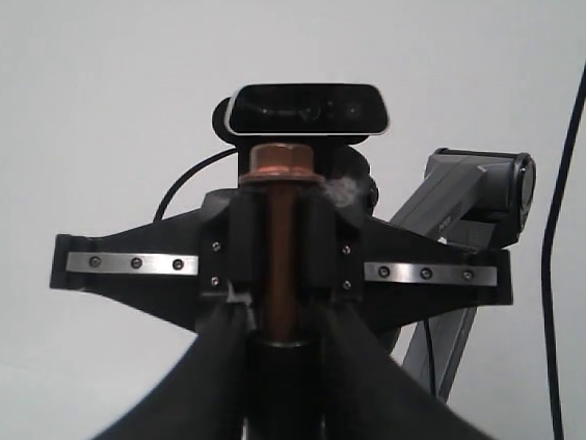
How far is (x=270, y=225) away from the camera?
12.0 centimetres

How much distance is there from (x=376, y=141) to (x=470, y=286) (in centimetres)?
59.1

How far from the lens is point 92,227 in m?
0.80

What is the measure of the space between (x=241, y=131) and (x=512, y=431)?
0.79m

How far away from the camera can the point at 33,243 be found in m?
0.81

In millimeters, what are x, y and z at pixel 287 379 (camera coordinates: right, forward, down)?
(-1, 104, 32)

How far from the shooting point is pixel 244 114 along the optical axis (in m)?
0.19

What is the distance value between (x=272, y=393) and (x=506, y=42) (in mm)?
753

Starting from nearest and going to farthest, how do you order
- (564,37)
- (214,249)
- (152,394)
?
(152,394)
(214,249)
(564,37)

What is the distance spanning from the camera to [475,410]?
2.621 feet

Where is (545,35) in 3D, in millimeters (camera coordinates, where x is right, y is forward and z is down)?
(353, 725, -258)

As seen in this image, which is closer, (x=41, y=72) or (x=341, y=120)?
(x=341, y=120)

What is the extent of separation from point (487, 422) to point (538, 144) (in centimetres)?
42.1

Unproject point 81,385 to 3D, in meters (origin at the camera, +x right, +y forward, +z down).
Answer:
(-0.331, 0.812, 0.258)

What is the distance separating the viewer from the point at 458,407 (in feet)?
2.62

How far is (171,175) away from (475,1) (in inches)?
20.09

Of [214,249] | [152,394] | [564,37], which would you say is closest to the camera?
[152,394]

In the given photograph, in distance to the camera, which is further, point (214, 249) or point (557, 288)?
point (557, 288)

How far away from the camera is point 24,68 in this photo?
2.597 ft

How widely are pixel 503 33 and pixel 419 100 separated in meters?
0.14

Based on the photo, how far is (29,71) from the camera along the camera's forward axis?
791 millimetres

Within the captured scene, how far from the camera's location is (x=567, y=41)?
72.3 cm

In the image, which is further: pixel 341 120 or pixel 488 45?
pixel 488 45
